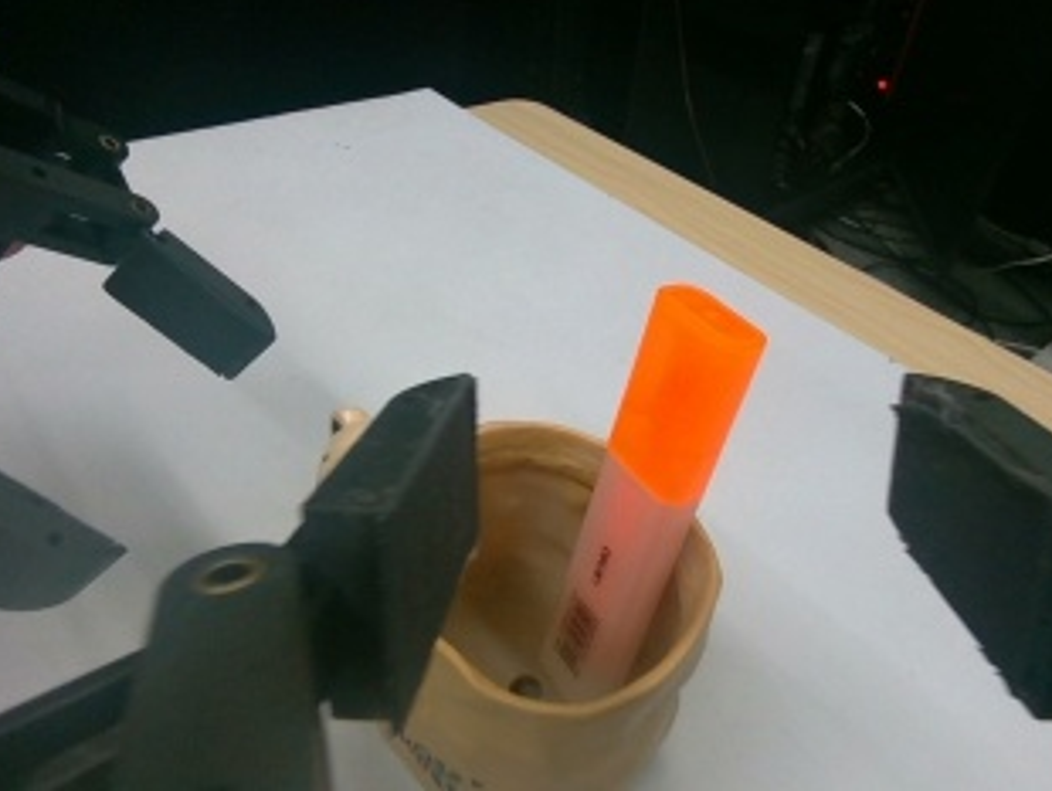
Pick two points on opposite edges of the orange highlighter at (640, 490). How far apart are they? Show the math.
Physical size ≈ 2.3 cm
Opposite edges: (599, 477), (696, 508)
Apparent size = √((696 - 599)² + (508 - 477)²) = 102 px
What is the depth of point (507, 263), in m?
0.380
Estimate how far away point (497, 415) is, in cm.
29.4
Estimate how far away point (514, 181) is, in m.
0.451
